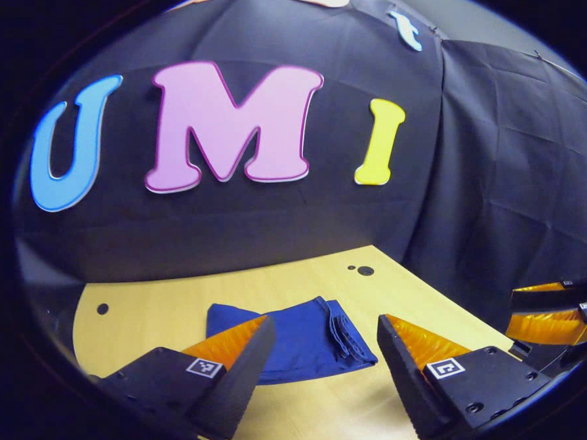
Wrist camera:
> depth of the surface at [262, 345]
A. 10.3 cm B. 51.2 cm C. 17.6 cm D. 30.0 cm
A
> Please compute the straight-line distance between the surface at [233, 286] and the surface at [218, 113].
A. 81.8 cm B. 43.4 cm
B
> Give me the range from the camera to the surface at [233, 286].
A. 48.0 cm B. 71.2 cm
A
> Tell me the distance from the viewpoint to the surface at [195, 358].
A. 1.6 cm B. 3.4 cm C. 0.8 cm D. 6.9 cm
D
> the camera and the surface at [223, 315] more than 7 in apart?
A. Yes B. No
A
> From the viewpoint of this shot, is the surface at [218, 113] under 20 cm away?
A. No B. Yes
A
